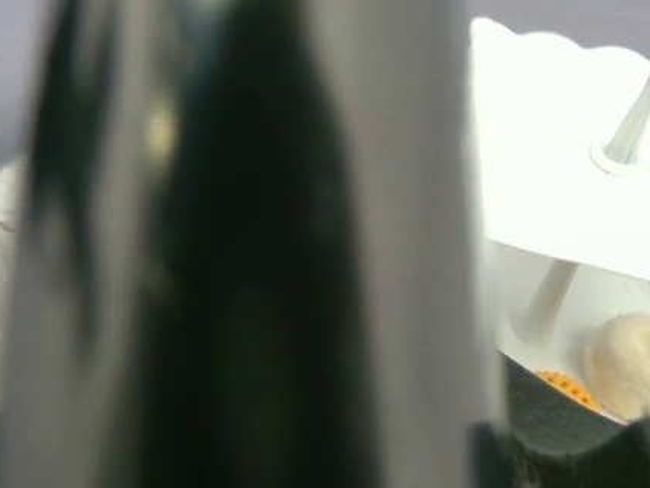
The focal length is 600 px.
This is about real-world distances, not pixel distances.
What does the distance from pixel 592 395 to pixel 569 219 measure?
0.428ft

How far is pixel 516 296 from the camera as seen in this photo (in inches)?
12.91

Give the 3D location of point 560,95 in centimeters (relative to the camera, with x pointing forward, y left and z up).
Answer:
(25.8, -10.6, 6.7)

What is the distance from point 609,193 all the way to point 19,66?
568 mm

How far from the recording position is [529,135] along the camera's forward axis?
239 millimetres

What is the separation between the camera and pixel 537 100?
256 mm

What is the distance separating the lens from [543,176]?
22.0cm

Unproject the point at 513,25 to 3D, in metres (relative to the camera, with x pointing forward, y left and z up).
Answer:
(0.432, -0.140, 0.163)

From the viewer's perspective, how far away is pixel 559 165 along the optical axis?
0.228 meters

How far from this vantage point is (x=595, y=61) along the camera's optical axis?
0.270 metres

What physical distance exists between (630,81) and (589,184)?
0.077 meters

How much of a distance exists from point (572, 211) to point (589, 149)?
4.6cm

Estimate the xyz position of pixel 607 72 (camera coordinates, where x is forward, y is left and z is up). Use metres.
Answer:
(0.266, -0.132, 0.080)

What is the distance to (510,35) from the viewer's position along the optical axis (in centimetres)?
27.8

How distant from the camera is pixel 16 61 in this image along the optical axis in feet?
1.938

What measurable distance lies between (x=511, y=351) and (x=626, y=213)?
0.120 metres

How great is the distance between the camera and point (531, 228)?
19.3cm

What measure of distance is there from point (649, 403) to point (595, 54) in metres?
0.171
